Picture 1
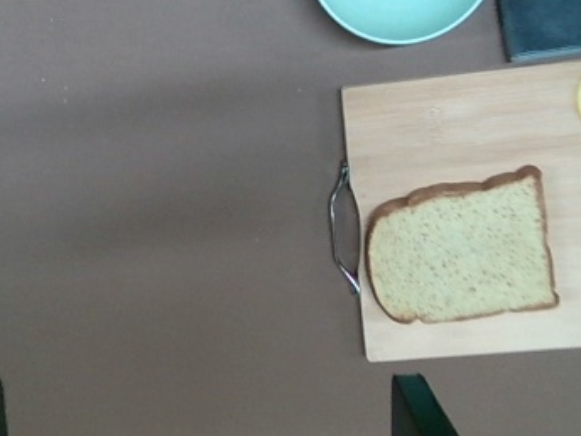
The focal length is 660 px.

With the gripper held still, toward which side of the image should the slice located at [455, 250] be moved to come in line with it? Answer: left
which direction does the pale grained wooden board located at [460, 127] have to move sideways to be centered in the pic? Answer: left
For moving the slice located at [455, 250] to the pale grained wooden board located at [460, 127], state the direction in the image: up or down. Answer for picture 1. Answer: up
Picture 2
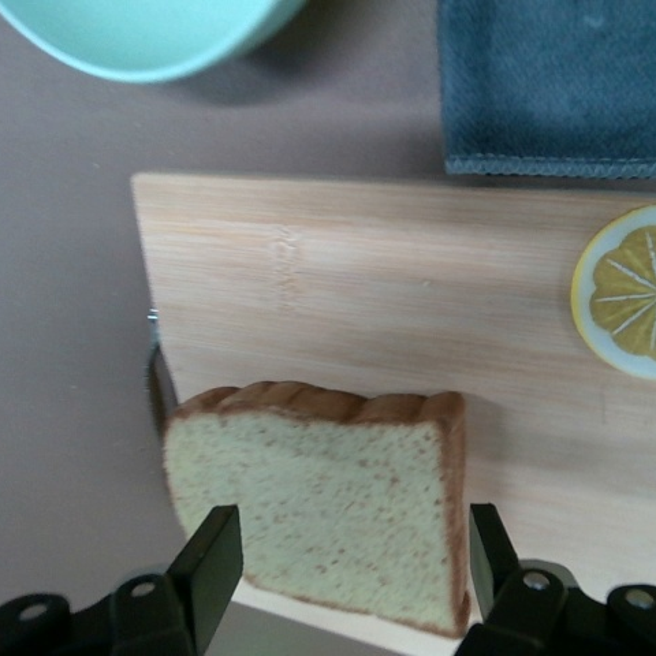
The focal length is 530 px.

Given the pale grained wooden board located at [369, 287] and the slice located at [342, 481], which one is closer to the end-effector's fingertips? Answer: the slice
